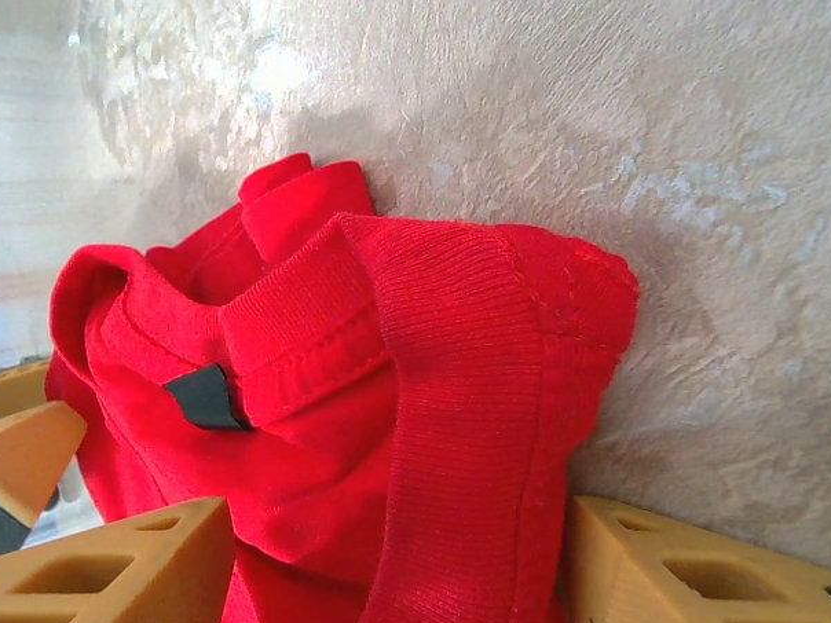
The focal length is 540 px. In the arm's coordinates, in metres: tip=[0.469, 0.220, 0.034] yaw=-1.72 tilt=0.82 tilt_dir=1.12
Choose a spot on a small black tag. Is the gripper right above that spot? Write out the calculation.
Small black tag: at (200, 392)
Spot straight below the gripper: (398, 522)
Offset right in the image ≈ -0.053 m
Offset up in the image ≈ 0.012 m
Image right, in the arm's axes = (cos(yaw), sin(yaw)) = (cos(-1.72), sin(-1.72)) = (-0.149, -0.989)
Image up, in the arm's axes = (-sin(yaw), cos(yaw)) = (0.989, -0.149)
Move = offset right × image right + offset up × image up = -0.053 × (-0.149, -0.989) + 0.012 × (0.989, -0.149) = (0.020, 0.051) m
Target = tip + move = (0.469, 0.220) + (0.020, 0.051) = (0.489, 0.271) m
Distance to move = √(0.020² + 0.051²) = 0.055 m
Lined up (within 0.02 m)? 0.055 ≥ 0.02, so no
